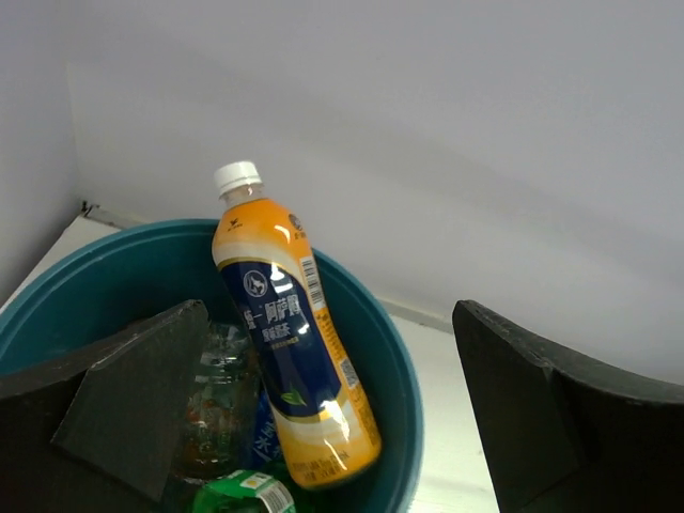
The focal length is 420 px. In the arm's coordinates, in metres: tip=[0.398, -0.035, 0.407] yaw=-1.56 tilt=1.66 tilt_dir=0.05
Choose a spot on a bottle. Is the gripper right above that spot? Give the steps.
Bottle: pixel (328, 437)
Going straight down, the gripper lands at: (236, 470)
Error right in the picture ~ 0.046 m
Error up in the picture ~ 0.010 m
Picture right, in the arm's axes = (cos(yaw), sin(yaw)) = (cos(-1.56), sin(-1.56)) = (0.011, -1.000)
Picture up, in the arm's axes = (-sin(yaw), cos(yaw)) = (1.000, 0.011)
Move = error right * picture right + error up * picture up = 0.046 * (0.011, -1.000) + 0.010 * (1.000, 0.011) = (0.011, -0.046) m
Goal = tip + move = (0.398, -0.035) + (0.011, -0.046) = (0.409, -0.081) m
Length of the move = sqrt(0.011**2 + (-0.046)**2) = 0.047 m
Lined up (within 0.02 m)? 0.047 >= 0.02, so no
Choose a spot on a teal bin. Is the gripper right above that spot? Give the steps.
Teal bin: pixel (139, 271)
Going straight down, the gripper lands at: (236, 470)
Error right in the picture ~ -0.097 m
Error up in the picture ~ 0.112 m
Picture right, in the arm's axes = (cos(yaw), sin(yaw)) = (cos(-1.56), sin(-1.56)) = (0.011, -1.000)
Picture up, in the arm's axes = (-sin(yaw), cos(yaw)) = (1.000, 0.011)
Move = error right * picture right + error up * picture up = -0.097 * (0.011, -1.000) + 0.112 * (1.000, 0.011) = (0.111, 0.098) m
Goal = tip + move = (0.398, -0.035) + (0.111, 0.098) = (0.509, 0.063) m
Length of the move = sqrt(0.111**2 + 0.098**2) = 0.148 m
Lined up (within 0.02 m)? 0.148 >= 0.02, so no
